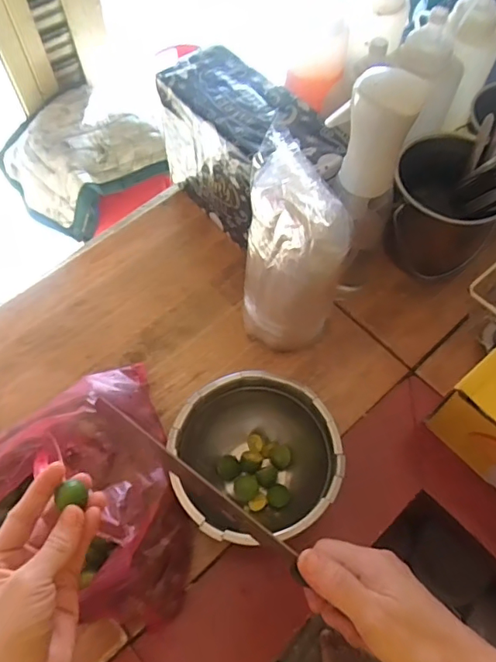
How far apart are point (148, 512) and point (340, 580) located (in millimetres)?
192

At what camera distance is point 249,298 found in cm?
56.3

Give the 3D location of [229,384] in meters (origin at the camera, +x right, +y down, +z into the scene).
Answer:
(-0.019, 0.053, 0.505)

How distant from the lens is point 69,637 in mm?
336

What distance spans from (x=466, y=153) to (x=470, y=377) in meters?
0.288

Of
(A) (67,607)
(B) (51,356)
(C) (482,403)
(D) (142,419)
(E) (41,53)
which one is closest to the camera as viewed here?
(A) (67,607)

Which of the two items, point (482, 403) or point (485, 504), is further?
point (485, 504)

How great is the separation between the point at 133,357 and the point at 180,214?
0.717 ft

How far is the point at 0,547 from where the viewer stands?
1.141 ft

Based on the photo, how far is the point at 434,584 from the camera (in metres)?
1.040

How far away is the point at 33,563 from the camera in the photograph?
32.8 cm

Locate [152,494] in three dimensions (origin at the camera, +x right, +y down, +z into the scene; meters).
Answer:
(-0.085, 0.145, 0.455)

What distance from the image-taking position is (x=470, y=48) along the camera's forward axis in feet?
2.049

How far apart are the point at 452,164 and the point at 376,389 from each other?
0.927 ft

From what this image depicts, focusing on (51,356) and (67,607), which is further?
(51,356)

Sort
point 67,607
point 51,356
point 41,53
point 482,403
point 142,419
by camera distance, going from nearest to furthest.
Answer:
point 67,607 → point 482,403 → point 142,419 → point 51,356 → point 41,53

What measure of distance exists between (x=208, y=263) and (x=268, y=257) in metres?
0.196

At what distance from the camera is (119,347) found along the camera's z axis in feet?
2.017

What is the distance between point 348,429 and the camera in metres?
0.567

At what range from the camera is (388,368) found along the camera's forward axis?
59.3 cm

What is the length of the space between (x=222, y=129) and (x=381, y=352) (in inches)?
12.06

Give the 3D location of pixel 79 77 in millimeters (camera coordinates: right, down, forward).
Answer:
(-404, -608, 1229)

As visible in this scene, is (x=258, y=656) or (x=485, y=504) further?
(x=485, y=504)
